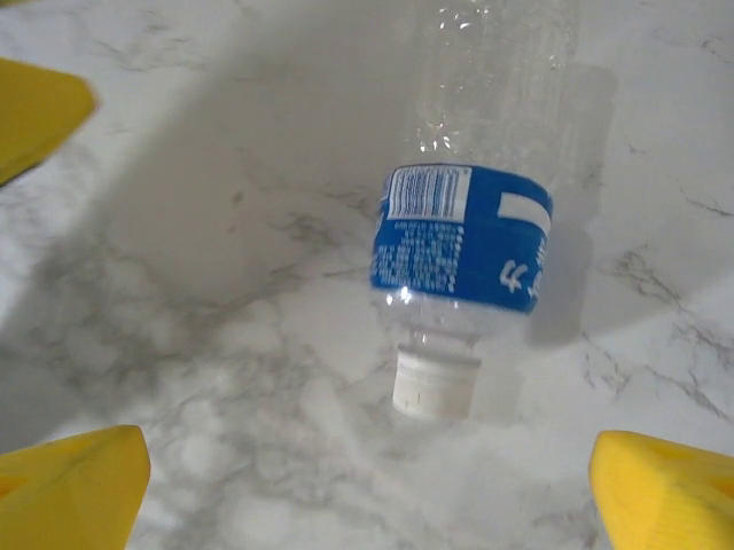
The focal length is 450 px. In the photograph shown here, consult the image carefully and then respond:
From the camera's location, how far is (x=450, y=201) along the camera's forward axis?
0.470ft

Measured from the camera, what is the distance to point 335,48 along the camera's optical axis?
0.755 ft

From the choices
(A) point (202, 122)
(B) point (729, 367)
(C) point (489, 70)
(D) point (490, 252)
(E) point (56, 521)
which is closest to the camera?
(E) point (56, 521)

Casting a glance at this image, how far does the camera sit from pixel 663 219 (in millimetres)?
187

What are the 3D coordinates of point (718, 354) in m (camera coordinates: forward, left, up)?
(0.178, -0.140, -0.030)

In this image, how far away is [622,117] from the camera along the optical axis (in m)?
0.193

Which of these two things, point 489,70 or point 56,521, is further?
point 489,70

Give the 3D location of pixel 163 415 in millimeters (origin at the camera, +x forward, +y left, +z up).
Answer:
(242, 110, -74)

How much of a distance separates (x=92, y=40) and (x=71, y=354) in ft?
0.623

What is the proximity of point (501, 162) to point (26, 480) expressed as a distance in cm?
19.7

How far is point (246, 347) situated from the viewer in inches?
9.13

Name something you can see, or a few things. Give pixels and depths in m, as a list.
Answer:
- blue label [465, 235]: 0.142 m

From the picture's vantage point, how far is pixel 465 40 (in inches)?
8.40

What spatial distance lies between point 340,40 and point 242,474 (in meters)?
0.227

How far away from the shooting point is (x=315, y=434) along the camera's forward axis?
219 millimetres

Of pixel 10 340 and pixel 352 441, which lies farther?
pixel 10 340

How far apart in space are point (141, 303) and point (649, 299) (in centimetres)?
25.1

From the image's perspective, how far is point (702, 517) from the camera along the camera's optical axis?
0.064m
